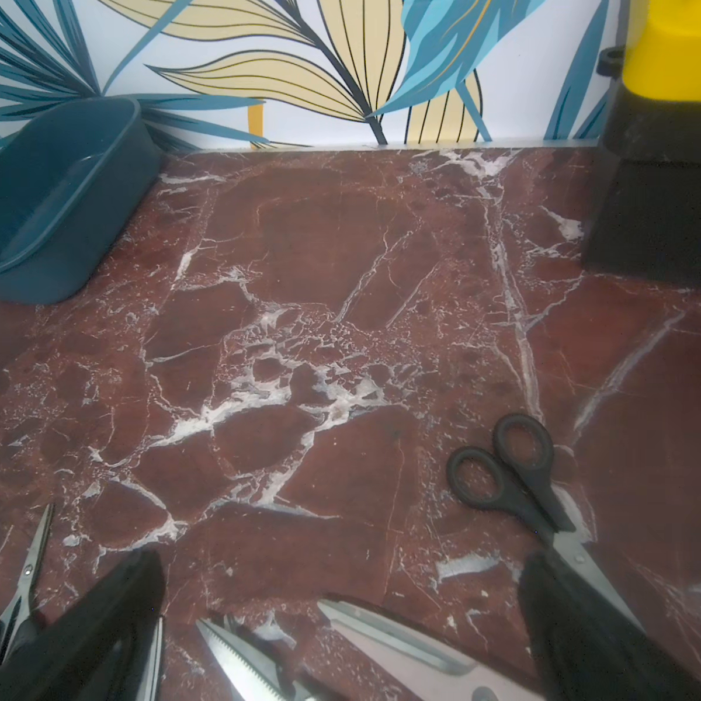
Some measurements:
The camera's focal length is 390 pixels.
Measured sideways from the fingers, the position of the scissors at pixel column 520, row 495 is ten centimetres to the right.
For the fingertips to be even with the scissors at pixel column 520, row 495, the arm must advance ten centimetres.
